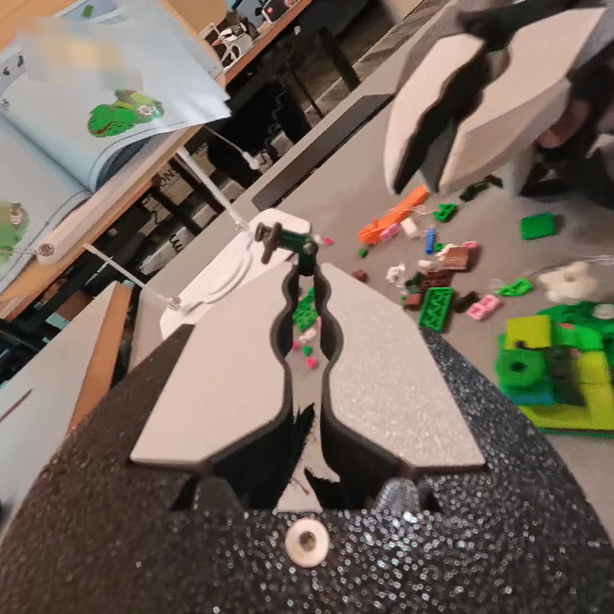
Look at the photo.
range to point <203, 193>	196.8 cm
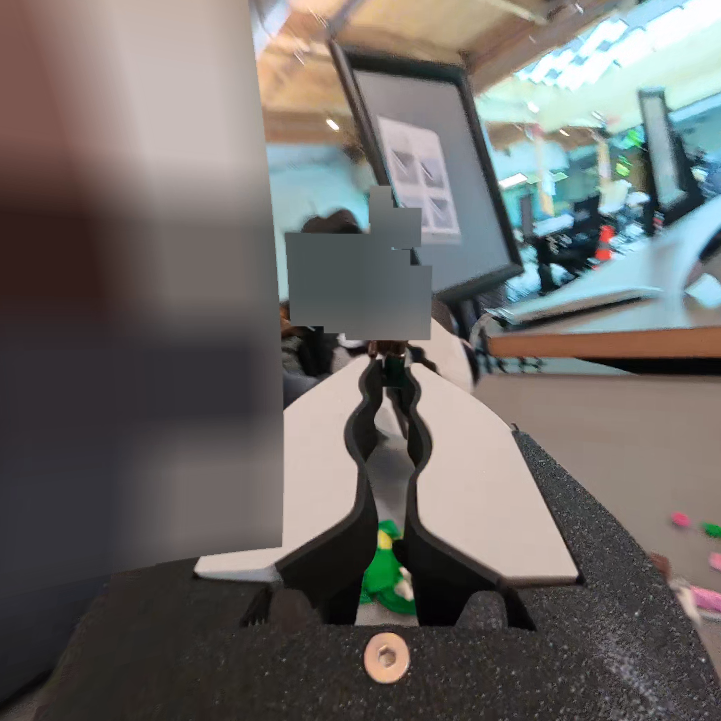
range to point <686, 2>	411.9 cm
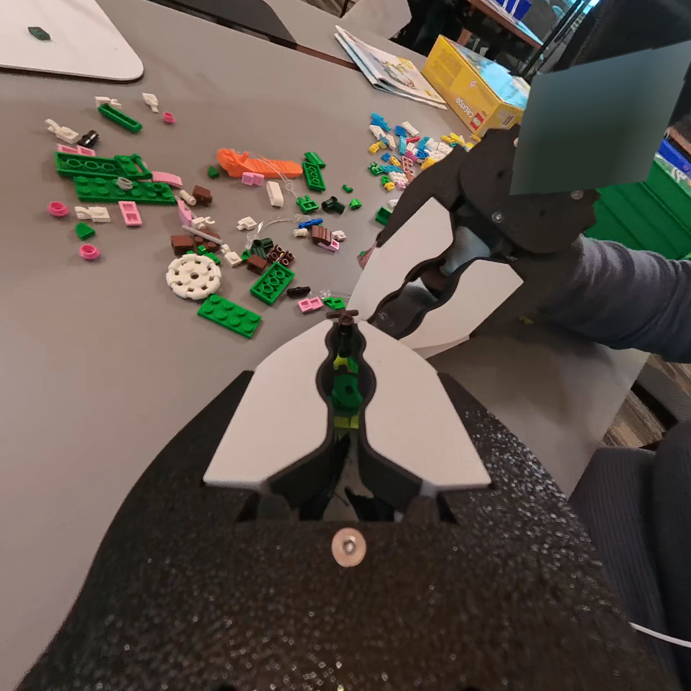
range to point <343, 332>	13.8 cm
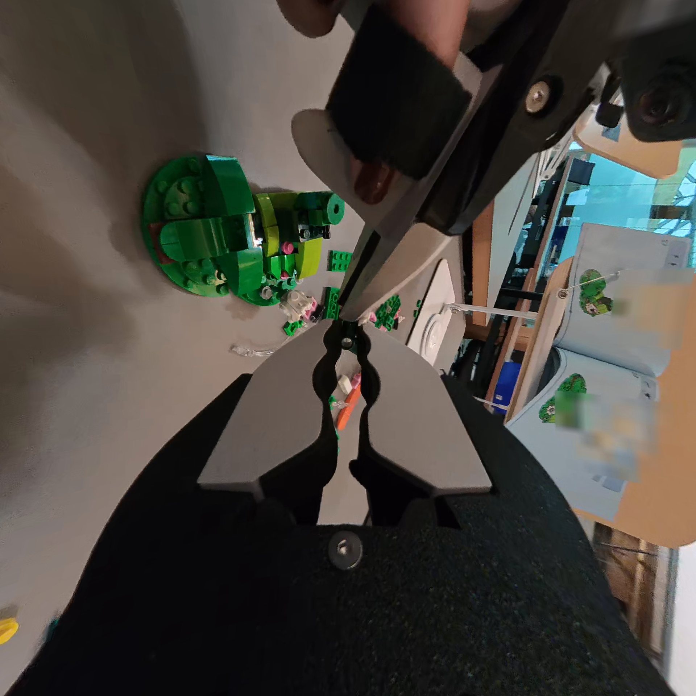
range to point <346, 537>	5.1 cm
